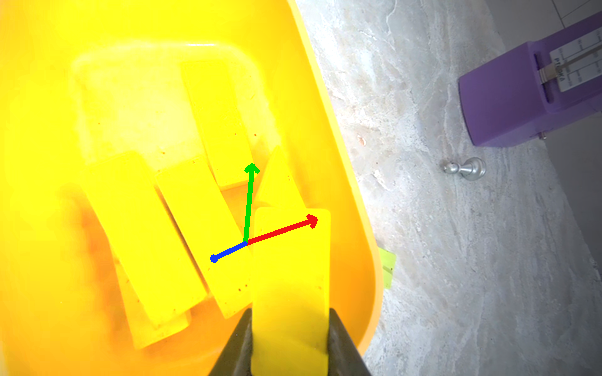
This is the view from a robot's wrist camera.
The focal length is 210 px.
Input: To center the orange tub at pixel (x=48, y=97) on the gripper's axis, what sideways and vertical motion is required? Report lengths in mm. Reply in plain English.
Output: 135 millimeters left and 82 millimeters up to line up with the orange tub at pixel (x=48, y=97).
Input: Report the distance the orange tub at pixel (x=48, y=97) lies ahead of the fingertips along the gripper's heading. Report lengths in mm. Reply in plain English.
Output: That'd be 66 millimeters.
